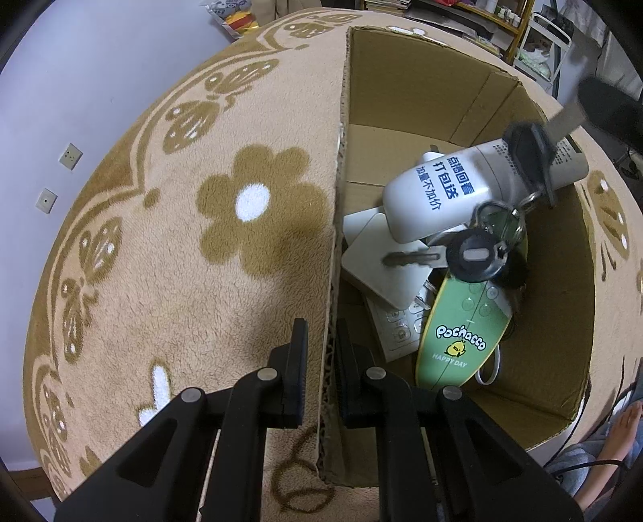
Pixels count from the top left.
The picture puts the spot at pixel [359, 466] at a depth of 14.2 cm.
Looking at the cardboard box seen at [442, 96] and the carpet seen at [160, 240], the one further back is the carpet.
When the spot at pixel [511, 151] and the spot at pixel [230, 310] are compared by camera distance, the farther is the spot at pixel [230, 310].
The range from the camera to the white square adapter seen at [382, 269] is 14.0 cm.
From where the picture was taken, the green oval Pochacco remote seen at [461, 341] is about 13.5 cm away.
